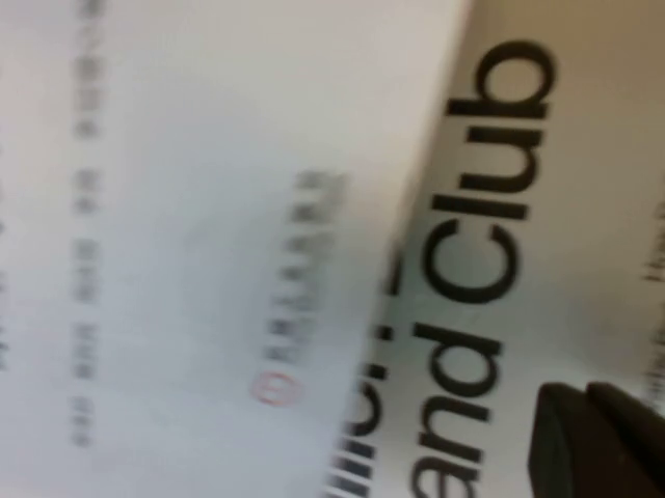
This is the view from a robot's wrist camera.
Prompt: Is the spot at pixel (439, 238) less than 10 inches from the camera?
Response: Yes

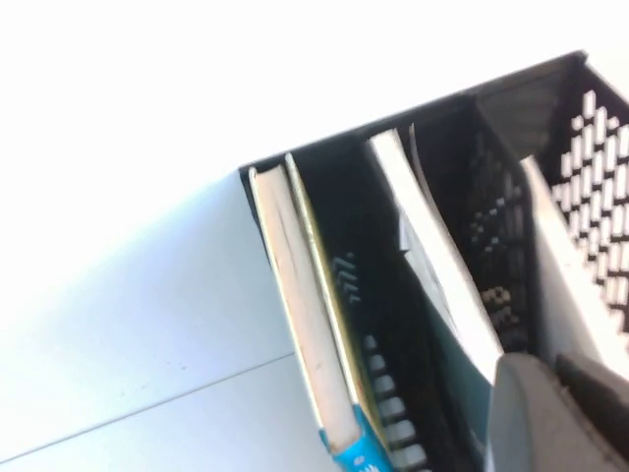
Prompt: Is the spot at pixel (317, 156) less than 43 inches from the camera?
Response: Yes

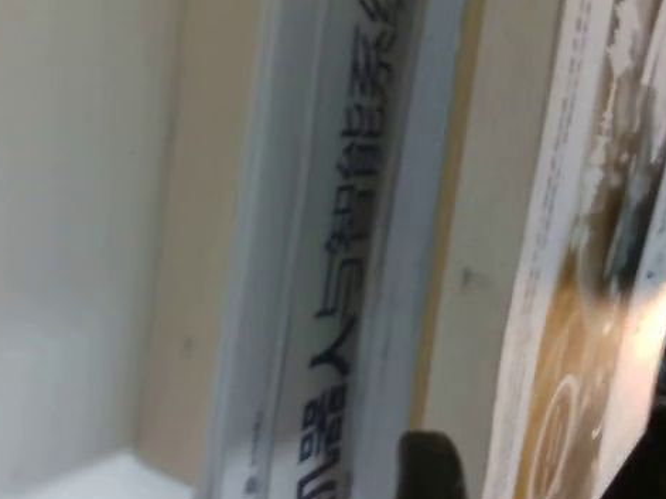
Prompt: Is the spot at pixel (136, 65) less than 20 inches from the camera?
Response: Yes

